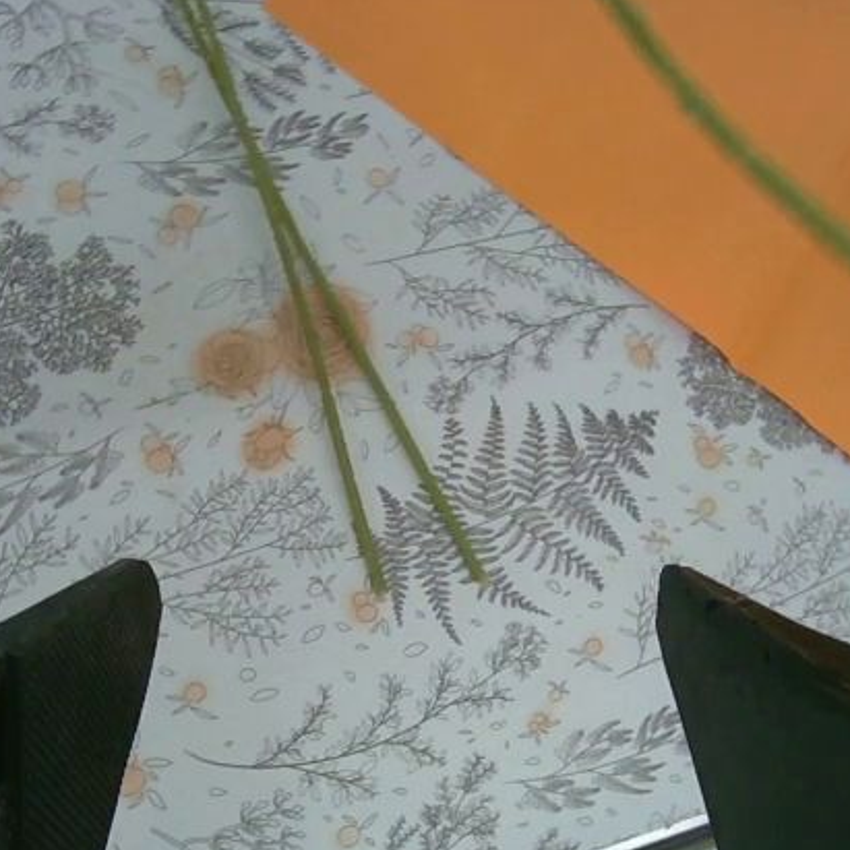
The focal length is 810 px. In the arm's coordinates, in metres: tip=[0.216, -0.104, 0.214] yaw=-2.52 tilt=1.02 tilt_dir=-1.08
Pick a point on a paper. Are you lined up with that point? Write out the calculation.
Paper: pixel (513, 71)
Spot straight below the gripper: (308, 585)
Error right in the image ≈ 0.094 m
Error up in the image ≈ 0.249 m
Image right, in the arm's axes = (cos(yaw), sin(yaw)) = (cos(-2.52), sin(-2.52)) = (-0.813, -0.582)
Image up, in the arm's axes = (-sin(yaw), cos(yaw)) = (0.582, -0.813)
Move = error right × image right + error up × image up = 0.094 × (-0.813, -0.582) + 0.249 × (0.582, -0.813) = (0.068, -0.257) m
New position = tip + move = (0.216, -0.104) + (0.068, -0.257) = (0.284, -0.361) m
Length of the move = √(0.068² + (-0.257)²) = 0.266 m
Lined up (within 0.02 m)? 0.266 ≥ 0.02, so no
